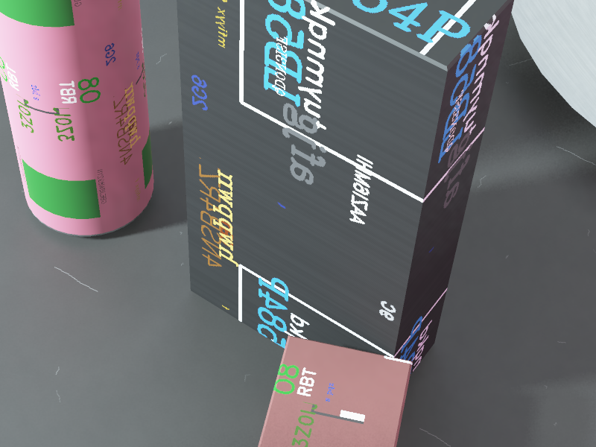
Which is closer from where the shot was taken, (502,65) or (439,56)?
(439,56)

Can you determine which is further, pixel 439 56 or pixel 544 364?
pixel 544 364

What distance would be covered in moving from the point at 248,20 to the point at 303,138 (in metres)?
0.042

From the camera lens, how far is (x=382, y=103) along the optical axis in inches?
13.52

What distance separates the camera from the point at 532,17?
57.3 centimetres

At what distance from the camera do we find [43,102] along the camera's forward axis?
0.437 metres

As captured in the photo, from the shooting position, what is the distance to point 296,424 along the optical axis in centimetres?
40.8

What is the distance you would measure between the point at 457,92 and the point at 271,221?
0.103 m

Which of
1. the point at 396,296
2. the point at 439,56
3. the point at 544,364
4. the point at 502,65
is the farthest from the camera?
the point at 502,65

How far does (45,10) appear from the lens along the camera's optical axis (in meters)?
0.402

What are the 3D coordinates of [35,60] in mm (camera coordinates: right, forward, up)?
(-90, 421, 56)

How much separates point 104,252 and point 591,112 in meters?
0.218

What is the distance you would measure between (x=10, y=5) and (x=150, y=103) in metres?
0.149

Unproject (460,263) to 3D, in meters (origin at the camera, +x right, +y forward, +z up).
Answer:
(0.066, 0.501, -0.016)

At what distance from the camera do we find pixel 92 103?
17.29 inches

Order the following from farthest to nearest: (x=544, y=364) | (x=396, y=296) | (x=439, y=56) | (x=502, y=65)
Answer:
(x=502, y=65)
(x=544, y=364)
(x=396, y=296)
(x=439, y=56)

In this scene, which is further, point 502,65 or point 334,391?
point 502,65

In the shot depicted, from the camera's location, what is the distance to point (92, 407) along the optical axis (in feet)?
1.485

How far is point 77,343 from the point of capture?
46.9 cm

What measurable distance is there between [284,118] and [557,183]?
0.636 feet

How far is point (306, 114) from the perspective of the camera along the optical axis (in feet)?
1.204

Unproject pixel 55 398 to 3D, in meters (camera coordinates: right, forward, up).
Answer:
(-0.090, 0.454, -0.065)

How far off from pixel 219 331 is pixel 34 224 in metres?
0.092
